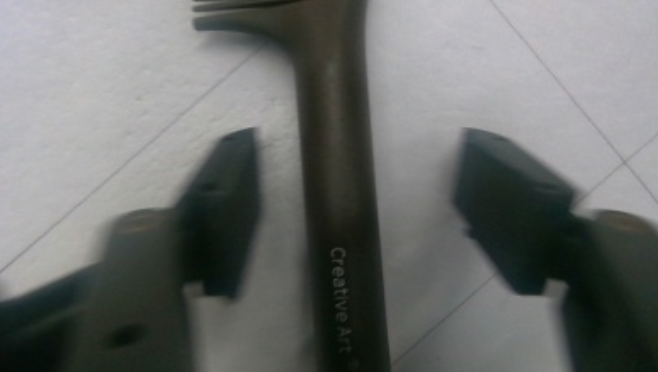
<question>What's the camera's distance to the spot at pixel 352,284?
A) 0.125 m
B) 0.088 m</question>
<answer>B)</answer>
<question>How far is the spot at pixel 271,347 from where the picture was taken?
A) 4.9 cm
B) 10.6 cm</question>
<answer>B)</answer>
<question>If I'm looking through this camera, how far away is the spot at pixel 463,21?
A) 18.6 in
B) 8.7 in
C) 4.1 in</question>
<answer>C)</answer>
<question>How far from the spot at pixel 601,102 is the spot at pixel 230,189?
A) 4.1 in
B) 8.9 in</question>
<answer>A)</answer>
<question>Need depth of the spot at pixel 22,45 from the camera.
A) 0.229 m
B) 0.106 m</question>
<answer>B)</answer>
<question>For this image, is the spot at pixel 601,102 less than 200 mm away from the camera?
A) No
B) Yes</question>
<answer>B)</answer>
